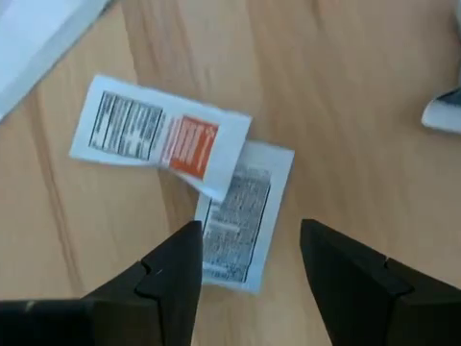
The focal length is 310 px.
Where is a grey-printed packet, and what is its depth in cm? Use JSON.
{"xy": [237, 216], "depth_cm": 12.2}
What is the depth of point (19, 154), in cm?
12.5
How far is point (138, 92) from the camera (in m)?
0.118
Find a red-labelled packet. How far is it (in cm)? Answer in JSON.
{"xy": [162, 134], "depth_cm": 12.0}
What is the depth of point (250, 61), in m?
0.116
